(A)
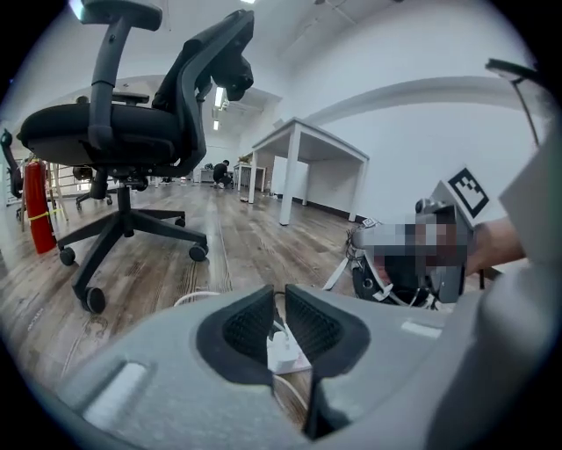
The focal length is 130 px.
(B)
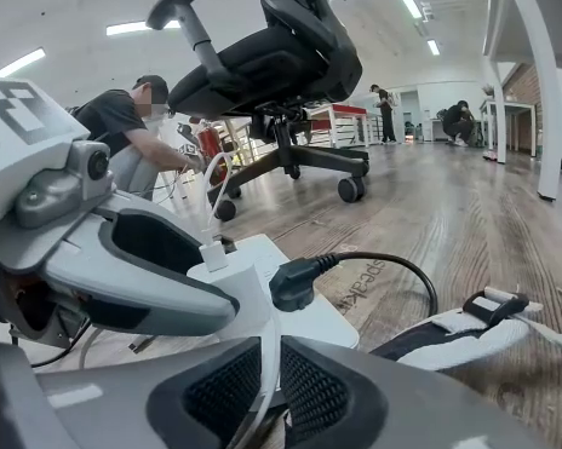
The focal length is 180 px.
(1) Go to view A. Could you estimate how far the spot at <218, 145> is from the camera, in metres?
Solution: About 5.22 meters.
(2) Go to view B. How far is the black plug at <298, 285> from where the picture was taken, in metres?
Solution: About 0.13 meters.
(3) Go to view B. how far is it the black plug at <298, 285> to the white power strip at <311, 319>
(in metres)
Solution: About 0.03 meters.
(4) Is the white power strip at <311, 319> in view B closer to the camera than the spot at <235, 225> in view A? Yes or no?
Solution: Yes.
